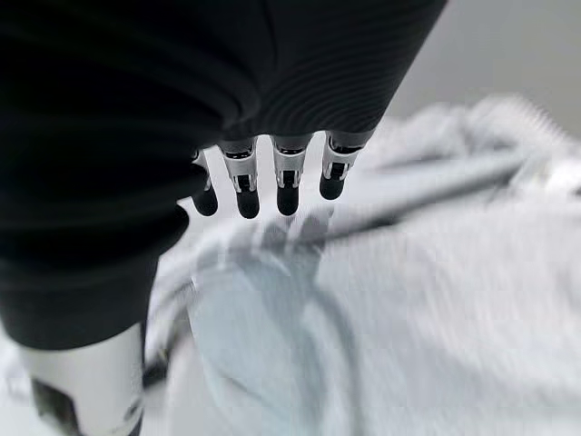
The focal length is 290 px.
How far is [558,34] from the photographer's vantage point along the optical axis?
0.287m

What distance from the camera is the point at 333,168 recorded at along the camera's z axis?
5.82 inches

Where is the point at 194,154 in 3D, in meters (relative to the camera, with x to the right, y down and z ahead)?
(-0.019, -0.018, 0.066)

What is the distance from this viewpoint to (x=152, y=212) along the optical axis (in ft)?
0.201

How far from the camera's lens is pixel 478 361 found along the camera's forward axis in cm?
12.8

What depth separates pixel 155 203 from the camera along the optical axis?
6.0 cm

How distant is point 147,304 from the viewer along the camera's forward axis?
0.086 metres

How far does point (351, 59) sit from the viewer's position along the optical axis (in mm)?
63

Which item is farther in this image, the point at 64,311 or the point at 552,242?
the point at 552,242

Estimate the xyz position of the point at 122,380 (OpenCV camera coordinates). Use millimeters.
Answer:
(-50, 48, 93)

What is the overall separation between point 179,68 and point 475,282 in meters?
0.151

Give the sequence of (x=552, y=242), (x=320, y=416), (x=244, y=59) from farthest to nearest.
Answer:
(x=320, y=416)
(x=552, y=242)
(x=244, y=59)

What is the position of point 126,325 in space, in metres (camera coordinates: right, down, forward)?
(-0.043, 0.027, 0.082)

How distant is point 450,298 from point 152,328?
26.5 cm

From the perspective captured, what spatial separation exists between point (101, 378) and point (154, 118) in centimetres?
7.8

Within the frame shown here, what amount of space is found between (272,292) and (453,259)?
0.118 meters

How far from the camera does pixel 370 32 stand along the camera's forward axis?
0.057 m

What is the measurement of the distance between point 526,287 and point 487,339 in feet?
0.096

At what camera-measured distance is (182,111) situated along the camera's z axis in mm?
54

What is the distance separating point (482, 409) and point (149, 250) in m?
0.153

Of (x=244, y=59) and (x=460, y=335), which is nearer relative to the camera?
(x=244, y=59)

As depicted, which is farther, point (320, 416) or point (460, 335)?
point (320, 416)

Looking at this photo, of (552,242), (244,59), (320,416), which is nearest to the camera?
(244,59)
